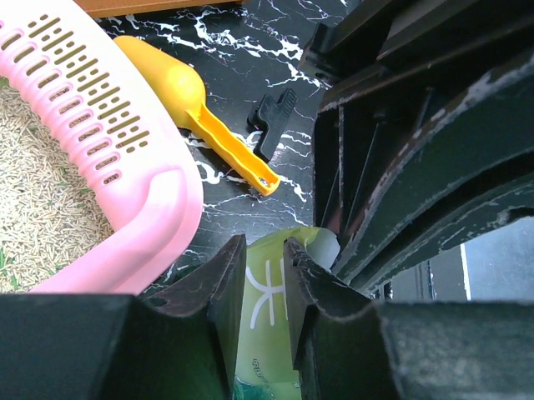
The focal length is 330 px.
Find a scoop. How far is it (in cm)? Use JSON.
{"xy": [177, 83], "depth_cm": 31.2}
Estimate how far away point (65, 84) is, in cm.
23.0
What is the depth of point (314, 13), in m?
0.46
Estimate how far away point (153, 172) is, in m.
0.23
